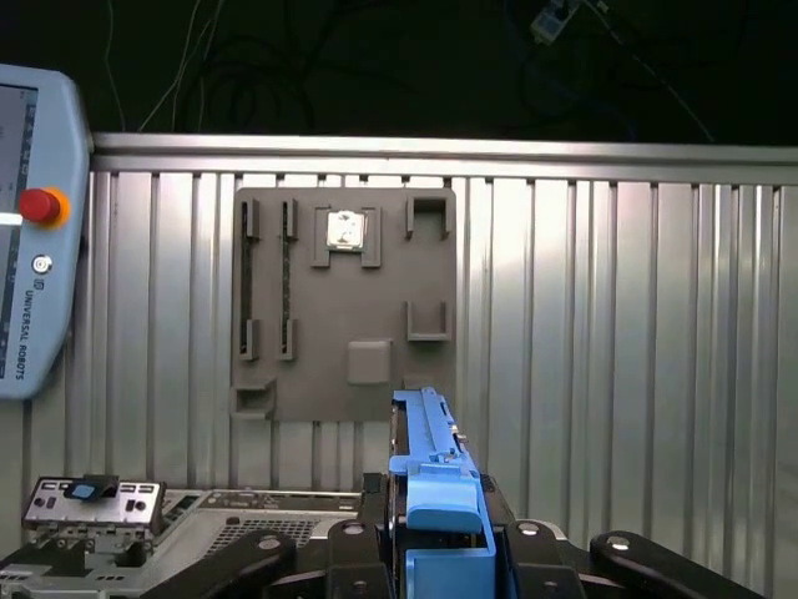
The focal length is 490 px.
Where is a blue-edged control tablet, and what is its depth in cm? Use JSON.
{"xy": [45, 142], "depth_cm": 43.1}
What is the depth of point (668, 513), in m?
0.47
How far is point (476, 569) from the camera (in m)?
0.11
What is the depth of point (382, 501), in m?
0.13
